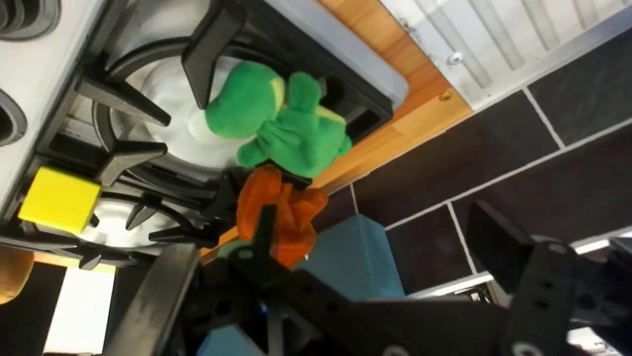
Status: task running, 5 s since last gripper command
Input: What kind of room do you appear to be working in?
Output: A kitchen
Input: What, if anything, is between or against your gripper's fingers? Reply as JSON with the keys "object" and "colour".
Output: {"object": "soft toy", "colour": "orange"}
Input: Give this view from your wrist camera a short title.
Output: Soft toys by the stove
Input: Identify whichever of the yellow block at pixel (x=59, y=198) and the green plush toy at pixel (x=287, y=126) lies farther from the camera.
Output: yellow block
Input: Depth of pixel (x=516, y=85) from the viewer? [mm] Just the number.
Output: 216
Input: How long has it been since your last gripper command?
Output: 5 s
